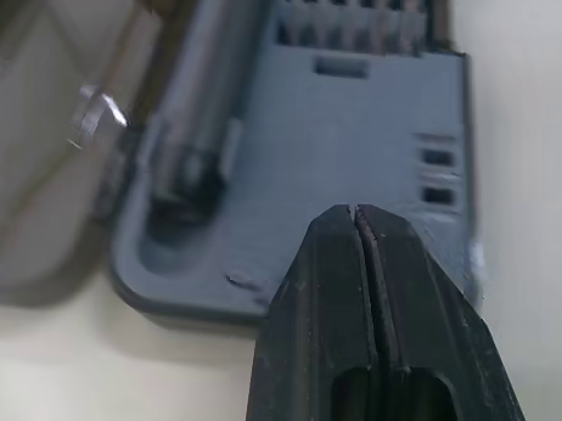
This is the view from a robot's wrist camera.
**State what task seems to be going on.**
The gripper seems to be working at an open tool case, though the exact task is unclear.

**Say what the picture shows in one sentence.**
The picture shows black gripper jaws in front of an open grey-blue plastic case that resembles a tool or bit holder on a pale surface.

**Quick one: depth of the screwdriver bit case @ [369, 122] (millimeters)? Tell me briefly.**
It's roughly 115 mm from the lens.

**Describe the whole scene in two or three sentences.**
A blurry, open grey-blue plastic case lies on a pale surface, with a dark cylindrical object along its left side and a row of slots at the top. A translucent lid or cover appears to the left. The closed black jaws of a gripper point in from the bottom of the view.

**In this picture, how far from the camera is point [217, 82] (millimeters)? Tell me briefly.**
Around 115 mm.

